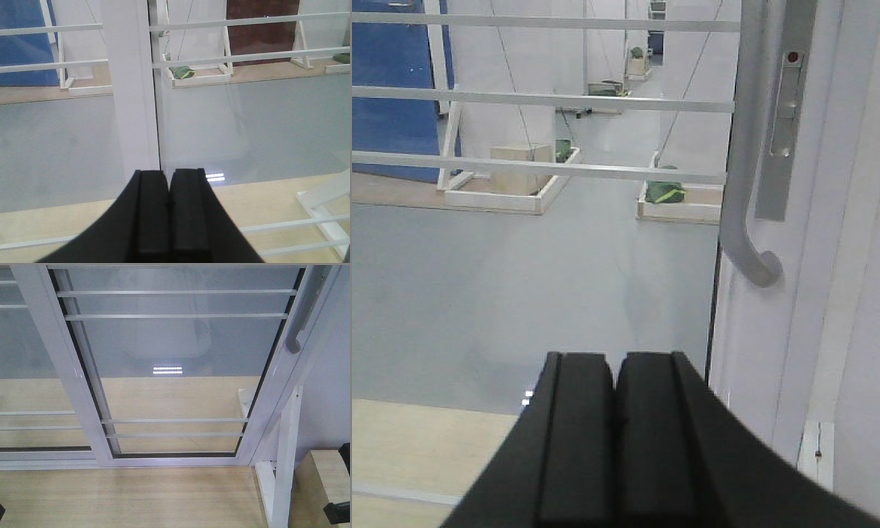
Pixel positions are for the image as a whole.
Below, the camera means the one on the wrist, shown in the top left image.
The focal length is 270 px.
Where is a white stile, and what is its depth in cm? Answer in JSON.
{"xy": [131, 87], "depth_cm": 49.7}
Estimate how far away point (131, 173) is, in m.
0.582
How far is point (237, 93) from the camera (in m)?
0.542
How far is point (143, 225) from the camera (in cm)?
8.3
